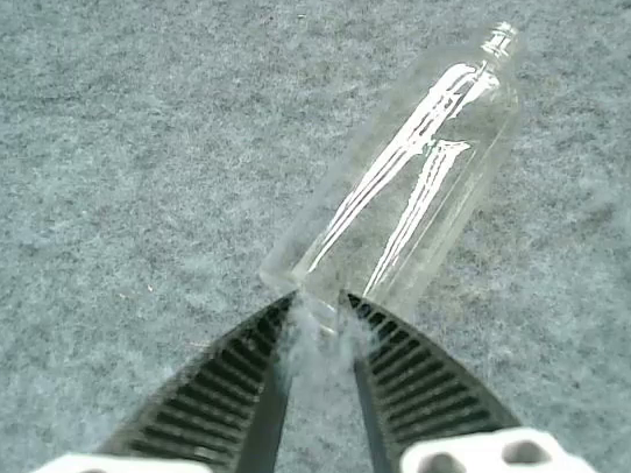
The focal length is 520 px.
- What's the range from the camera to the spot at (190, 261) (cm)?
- Estimated at 17.8 cm.
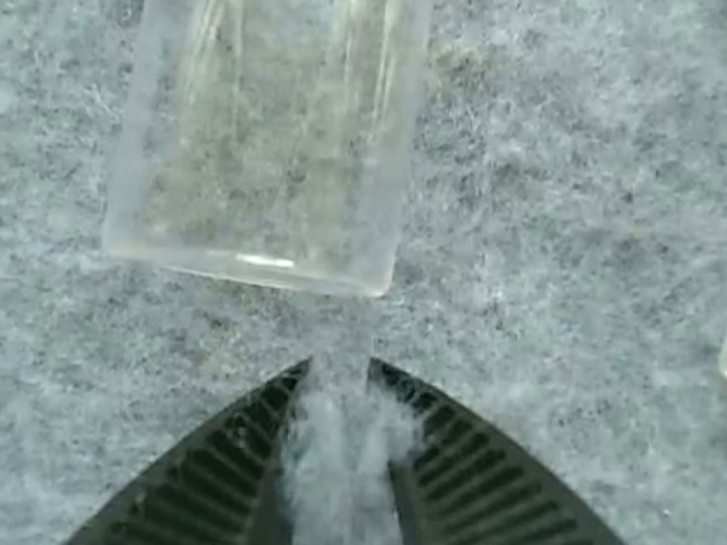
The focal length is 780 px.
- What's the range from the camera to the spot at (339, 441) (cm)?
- Estimated at 12.1 cm.
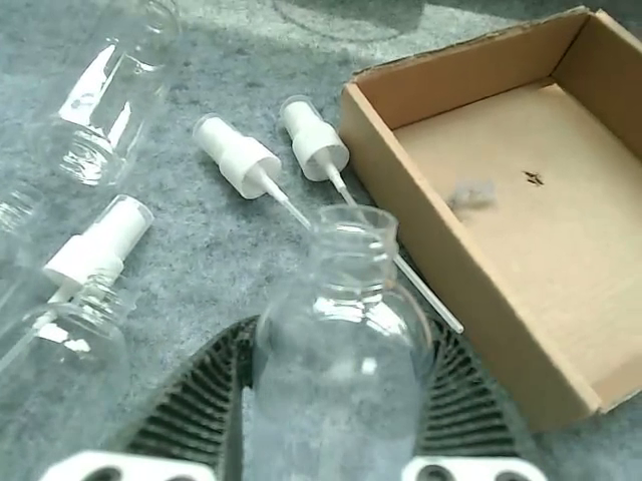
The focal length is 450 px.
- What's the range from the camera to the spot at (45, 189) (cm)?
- Estimated at 19.9 cm.
